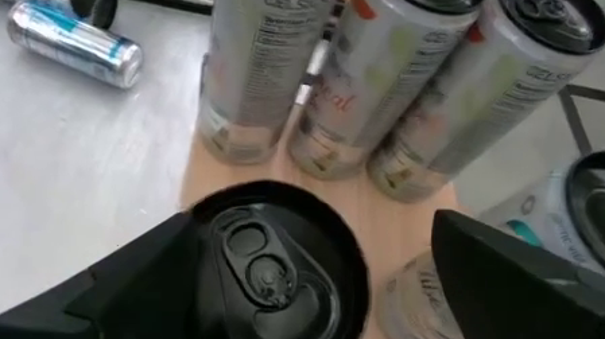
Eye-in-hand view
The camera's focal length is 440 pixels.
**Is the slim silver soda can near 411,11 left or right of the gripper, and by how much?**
About 5.1cm to the right, I think.

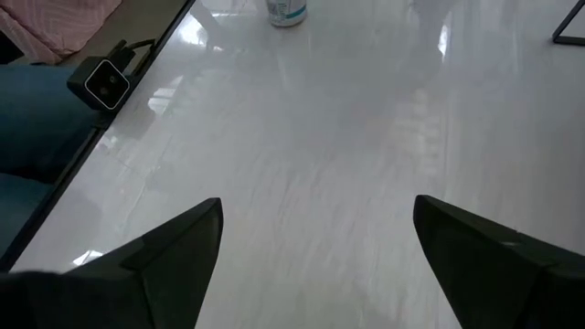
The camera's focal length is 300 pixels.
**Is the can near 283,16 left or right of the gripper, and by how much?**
About 1.9cm to the left, I think.

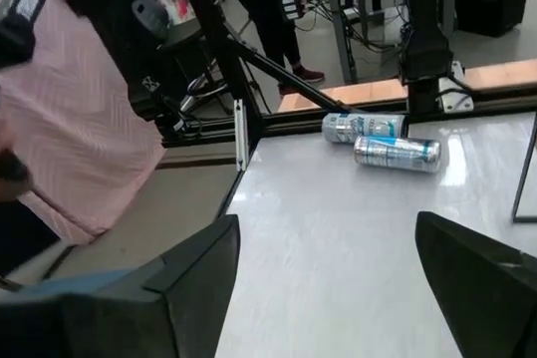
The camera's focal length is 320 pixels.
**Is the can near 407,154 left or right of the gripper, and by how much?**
About 17.1cm to the right, I think.

